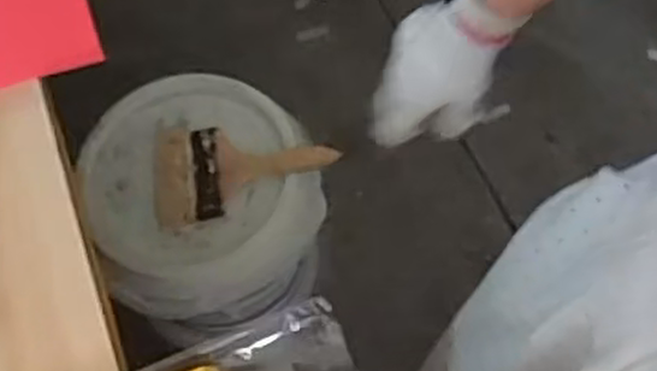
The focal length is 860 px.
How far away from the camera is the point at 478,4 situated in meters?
0.59

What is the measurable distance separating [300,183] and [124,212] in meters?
0.19

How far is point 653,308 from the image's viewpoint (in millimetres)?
443

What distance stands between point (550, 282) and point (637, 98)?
1.06 meters

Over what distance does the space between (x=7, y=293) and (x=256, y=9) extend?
3.573 feet

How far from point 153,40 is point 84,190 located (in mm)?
639

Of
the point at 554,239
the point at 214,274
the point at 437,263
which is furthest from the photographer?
the point at 437,263

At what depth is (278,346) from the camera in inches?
20.73

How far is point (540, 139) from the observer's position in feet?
5.04

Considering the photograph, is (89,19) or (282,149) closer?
(89,19)

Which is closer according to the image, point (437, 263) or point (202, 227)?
point (202, 227)

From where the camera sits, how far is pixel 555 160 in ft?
5.09

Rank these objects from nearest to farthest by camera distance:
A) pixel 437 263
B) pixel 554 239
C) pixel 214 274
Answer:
pixel 554 239 < pixel 214 274 < pixel 437 263

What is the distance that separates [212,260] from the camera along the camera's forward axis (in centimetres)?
88.9

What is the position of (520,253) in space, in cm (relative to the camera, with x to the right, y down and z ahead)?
(14.2, 5.0, 63.7)

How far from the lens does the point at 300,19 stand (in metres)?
1.56

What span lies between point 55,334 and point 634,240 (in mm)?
349

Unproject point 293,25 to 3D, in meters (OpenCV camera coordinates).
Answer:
(-0.064, -0.291, 1.551)

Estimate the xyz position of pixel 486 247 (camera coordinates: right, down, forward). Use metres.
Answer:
(0.248, 0.096, 1.352)

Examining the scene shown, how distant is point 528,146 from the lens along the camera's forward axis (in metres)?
1.54

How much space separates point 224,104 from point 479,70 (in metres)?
0.40

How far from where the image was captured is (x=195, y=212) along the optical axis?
0.90 meters

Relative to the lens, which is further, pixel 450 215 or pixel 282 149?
pixel 450 215
